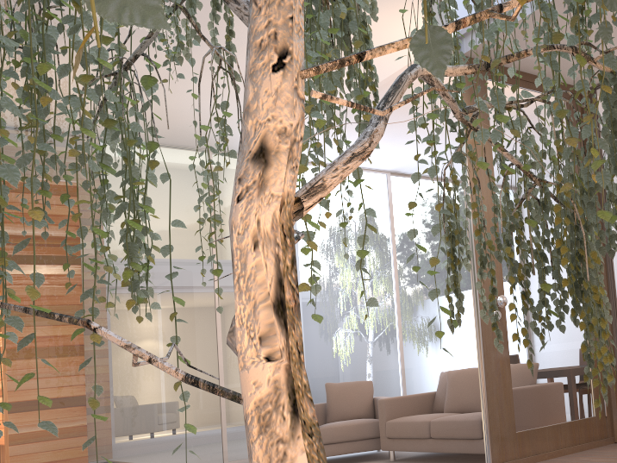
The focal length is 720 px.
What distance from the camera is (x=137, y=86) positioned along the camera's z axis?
3.48 metres

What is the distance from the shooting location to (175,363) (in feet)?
10.8

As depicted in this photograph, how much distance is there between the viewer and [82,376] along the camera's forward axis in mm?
3137

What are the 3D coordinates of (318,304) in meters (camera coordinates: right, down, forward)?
(0.05, 0.35, 3.63)

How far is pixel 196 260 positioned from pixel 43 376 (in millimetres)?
720

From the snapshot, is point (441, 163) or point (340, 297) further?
point (441, 163)

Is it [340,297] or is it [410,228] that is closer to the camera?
[340,297]

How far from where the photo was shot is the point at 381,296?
3801 mm

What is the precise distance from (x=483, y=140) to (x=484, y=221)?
34.4 inches

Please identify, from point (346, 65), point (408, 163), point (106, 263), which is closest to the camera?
point (346, 65)

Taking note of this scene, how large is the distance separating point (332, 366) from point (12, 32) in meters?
2.23

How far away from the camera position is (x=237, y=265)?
1.00 m

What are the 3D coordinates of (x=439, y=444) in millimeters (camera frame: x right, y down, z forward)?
(676, 1129, 3773)

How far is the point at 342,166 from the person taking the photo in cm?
109

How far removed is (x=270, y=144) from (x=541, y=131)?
0.90 m

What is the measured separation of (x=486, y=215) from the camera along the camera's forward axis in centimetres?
423

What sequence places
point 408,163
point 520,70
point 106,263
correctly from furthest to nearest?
point 520,70 → point 408,163 → point 106,263

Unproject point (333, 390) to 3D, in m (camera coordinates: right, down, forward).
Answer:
(0.12, 0.76, 3.57)

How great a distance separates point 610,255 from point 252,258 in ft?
3.53

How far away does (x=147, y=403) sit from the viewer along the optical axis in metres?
3.21

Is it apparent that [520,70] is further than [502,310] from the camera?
Yes

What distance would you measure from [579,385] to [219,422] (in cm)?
229

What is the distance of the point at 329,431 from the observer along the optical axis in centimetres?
352
